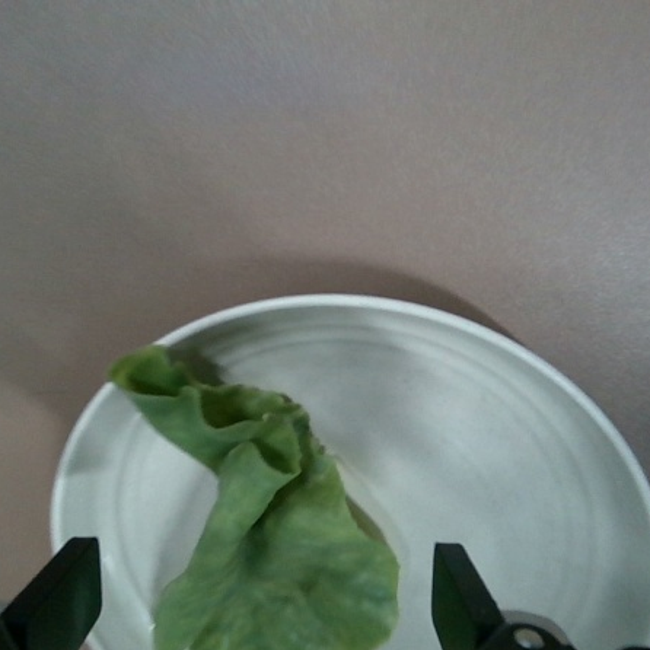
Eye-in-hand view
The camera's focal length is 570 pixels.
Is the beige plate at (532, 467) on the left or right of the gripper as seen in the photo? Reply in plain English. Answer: Relative to the end effector, the beige plate at (532, 467) falls on the right.
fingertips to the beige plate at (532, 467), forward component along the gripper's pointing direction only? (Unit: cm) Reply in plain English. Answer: Along the tool axis, the beige plate at (532, 467) sits beyond the tool tip by 1.9 centimetres.
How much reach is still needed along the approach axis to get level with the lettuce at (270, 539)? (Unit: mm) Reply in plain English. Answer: The remaining forward travel before the fingers are even with the lettuce at (270, 539) is 9 millimetres.
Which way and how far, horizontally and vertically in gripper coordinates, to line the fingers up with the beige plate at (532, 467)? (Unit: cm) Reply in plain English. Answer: Aligning the claw with the beige plate at (532, 467) in the tool frame takes 8.4 centimetres right and 2.5 centimetres up.
